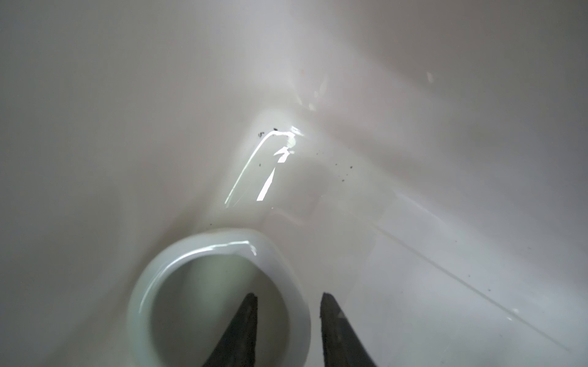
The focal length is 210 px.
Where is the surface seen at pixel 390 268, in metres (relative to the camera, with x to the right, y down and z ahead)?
(0.057, 0.042, 0.112)

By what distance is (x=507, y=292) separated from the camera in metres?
0.11

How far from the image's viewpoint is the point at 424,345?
0.12 meters

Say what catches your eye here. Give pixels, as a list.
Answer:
- small round white bowl (196, 251)

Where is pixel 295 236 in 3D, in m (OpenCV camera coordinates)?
(0.005, 0.026, 0.111)

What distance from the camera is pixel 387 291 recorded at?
11.3 centimetres

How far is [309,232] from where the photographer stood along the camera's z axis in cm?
11.1

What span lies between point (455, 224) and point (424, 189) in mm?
24

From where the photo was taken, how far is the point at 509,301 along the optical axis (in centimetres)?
11.3

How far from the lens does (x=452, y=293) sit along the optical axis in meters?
0.11

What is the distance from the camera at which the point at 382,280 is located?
0.11m

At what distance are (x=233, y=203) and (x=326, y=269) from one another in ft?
0.20

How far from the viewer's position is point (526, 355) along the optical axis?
0.381ft

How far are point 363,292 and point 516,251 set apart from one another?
0.08 metres

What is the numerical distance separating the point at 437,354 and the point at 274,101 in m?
0.16
